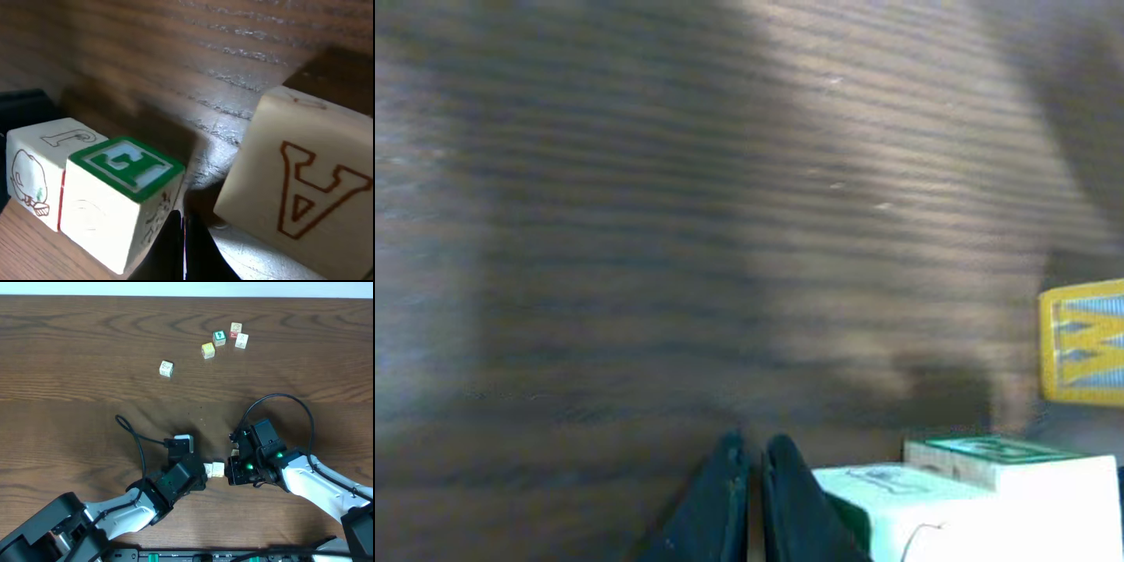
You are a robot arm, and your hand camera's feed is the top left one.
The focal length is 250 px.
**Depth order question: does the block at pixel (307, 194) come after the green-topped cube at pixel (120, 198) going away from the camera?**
no

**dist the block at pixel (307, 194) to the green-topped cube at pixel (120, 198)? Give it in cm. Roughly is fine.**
5 centimetres

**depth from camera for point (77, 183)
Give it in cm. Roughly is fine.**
8 centimetres

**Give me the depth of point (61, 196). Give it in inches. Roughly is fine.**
3 inches

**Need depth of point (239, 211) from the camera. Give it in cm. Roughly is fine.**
6 centimetres

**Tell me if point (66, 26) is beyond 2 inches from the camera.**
yes

